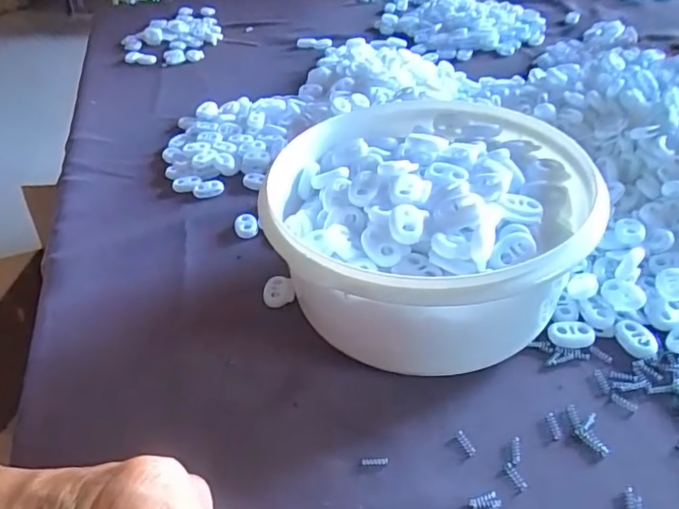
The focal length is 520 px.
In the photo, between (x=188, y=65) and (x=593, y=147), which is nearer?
(x=593, y=147)

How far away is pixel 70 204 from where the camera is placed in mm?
400

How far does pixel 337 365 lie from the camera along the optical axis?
26.3 centimetres

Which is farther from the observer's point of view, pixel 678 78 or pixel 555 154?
pixel 678 78

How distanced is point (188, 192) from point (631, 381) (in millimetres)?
316

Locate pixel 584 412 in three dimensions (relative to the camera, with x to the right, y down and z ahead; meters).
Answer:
(0.112, 0.072, 0.237)

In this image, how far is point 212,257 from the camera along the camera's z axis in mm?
342

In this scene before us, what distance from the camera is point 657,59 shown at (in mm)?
378

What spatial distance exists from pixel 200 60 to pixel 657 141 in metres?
0.489

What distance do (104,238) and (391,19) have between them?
1.431ft

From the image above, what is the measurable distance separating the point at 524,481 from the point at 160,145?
1.266 ft

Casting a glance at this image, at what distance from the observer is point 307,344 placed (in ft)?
0.906

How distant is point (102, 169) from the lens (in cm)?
43.5

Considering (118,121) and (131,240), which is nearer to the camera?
(131,240)

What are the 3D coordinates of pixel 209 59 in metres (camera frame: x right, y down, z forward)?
(-0.157, -0.235, 0.628)

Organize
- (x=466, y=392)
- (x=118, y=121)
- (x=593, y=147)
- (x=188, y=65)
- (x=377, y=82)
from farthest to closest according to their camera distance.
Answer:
(x=188, y=65), (x=118, y=121), (x=377, y=82), (x=593, y=147), (x=466, y=392)

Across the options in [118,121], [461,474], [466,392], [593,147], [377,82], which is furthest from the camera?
[118,121]

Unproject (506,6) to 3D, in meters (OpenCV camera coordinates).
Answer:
(0.193, -0.286, 0.599)

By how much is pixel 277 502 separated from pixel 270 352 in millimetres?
79

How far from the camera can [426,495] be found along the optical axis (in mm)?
216

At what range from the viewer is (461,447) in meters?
0.229

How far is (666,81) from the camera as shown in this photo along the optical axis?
1.161 ft

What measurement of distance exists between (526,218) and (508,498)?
121mm
